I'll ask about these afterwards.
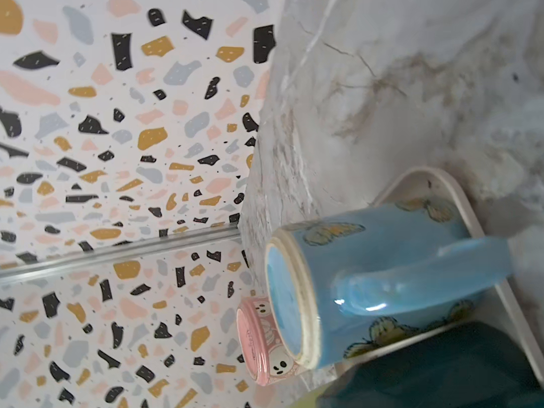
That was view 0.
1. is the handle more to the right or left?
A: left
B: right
B: right
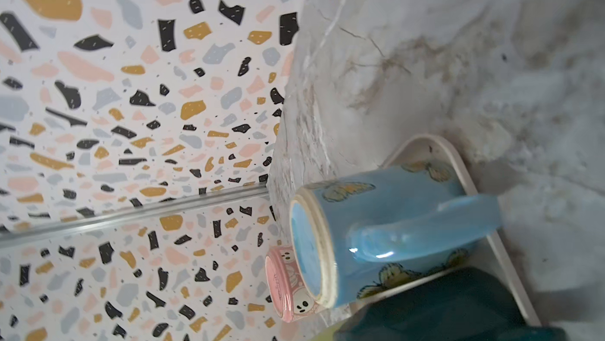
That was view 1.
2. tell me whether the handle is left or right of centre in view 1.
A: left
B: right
B: right
